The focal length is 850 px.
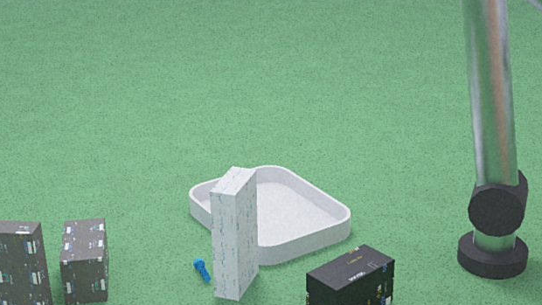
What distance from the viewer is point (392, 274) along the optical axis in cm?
130.1

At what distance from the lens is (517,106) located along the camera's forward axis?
6.799 ft

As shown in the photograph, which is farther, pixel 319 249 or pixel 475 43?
pixel 319 249

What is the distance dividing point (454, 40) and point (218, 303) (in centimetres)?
150.1

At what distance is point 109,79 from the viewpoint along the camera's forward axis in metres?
2.283

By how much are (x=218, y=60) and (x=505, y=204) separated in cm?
125.5

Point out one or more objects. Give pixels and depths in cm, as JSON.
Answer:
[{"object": "box", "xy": [234, 232], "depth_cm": 128.4}]

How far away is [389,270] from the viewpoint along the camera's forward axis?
4.236 feet

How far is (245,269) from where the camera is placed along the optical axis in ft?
4.412

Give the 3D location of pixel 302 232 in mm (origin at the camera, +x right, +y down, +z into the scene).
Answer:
(56, 143, 1524)

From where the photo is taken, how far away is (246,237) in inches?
52.46

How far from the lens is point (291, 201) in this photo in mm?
1631

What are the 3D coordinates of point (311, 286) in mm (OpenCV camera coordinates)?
(61, 199, 1260)

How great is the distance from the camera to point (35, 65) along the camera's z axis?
2.397 m

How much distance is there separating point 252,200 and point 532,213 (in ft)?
1.887

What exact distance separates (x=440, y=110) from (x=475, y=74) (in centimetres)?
78.0
